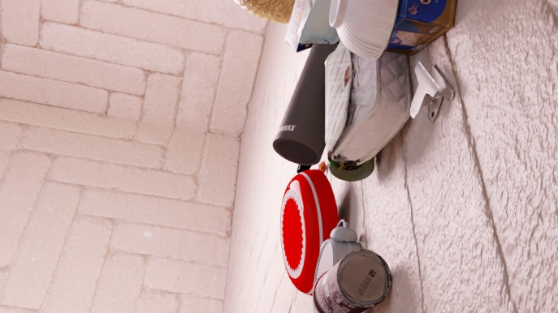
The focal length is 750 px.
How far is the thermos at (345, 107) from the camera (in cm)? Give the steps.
Opposite edges: (331, 55), (360, 180)
Actual span parallel to the image plane ≈ 19.5 cm
Span in pixels = √((360 - 331)² + (180 - 55)²) = 128 px
Depth = focal length × actual span / span in pixels = 750 × 19.5 / 128 = 114.3 cm
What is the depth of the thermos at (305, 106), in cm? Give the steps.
Opposite edges: (337, 44), (291, 161)
Actual span parallel to the image plane ≈ 21.3 cm
Span in pixels = √((337 - 291)² + (161 - 44)²) = 126 px
Depth = focal length × actual span / span in pixels = 750 × 21.3 / 126 = 126.8 cm
